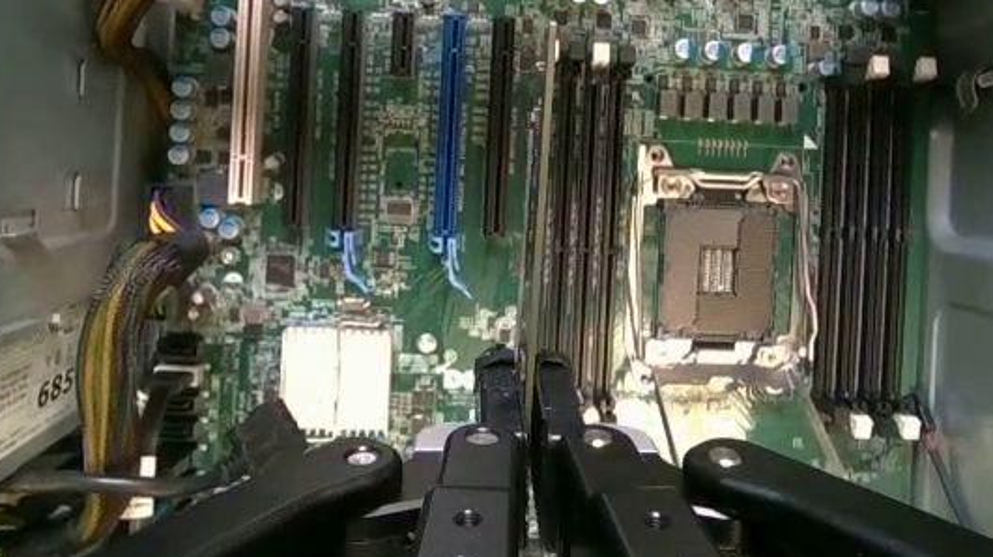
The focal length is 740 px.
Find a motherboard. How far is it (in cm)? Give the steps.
Pixel: (462, 137)
Opposite edges: (166, 160), (824, 188)
Size in the image = sqrt((824 - 166)**2 + (188 - 160)**2) = 659 px
Actual size ~ 27.5 cm
Distance from the camera = focal length * actual size / size in the image = 740 * 27.5 / 659 = 30.9 cm
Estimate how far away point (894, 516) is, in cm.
8.7
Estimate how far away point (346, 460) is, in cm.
10.2
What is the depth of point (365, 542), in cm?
9.8
